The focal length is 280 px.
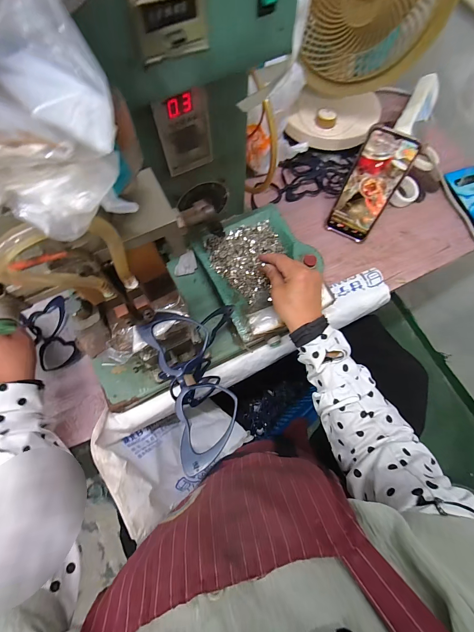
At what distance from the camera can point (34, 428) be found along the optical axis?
338mm

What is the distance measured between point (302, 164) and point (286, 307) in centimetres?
36.2

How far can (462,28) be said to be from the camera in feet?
2.07

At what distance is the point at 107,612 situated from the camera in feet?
0.73

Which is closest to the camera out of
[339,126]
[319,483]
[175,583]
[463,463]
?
[175,583]

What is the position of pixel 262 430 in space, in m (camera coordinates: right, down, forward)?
(0.086, 0.391, 0.971)

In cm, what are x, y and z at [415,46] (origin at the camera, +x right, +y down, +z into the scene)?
(25.4, -38.3, 40.8)

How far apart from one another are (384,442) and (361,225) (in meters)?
0.35

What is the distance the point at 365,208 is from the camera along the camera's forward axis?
0.48 metres

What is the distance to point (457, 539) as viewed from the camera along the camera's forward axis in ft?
0.65

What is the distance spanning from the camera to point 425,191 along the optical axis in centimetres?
55.4

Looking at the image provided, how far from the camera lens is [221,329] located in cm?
42.9

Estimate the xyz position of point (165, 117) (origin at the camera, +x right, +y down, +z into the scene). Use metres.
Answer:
(-0.066, -0.184, 0.264)

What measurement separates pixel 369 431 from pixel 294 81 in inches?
21.42

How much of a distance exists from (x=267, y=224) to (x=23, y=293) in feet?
1.14

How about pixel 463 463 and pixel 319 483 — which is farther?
pixel 463 463

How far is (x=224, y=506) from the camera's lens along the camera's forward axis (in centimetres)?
27.5

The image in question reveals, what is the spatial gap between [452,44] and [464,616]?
100.6cm

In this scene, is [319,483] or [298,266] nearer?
[319,483]

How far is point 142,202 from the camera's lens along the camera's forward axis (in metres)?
0.20

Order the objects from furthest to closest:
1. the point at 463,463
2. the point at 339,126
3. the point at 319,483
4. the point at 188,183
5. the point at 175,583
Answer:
the point at 463,463 > the point at 339,126 > the point at 188,183 > the point at 319,483 > the point at 175,583

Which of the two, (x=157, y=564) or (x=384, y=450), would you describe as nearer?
(x=157, y=564)

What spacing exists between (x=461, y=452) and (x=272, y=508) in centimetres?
128.6
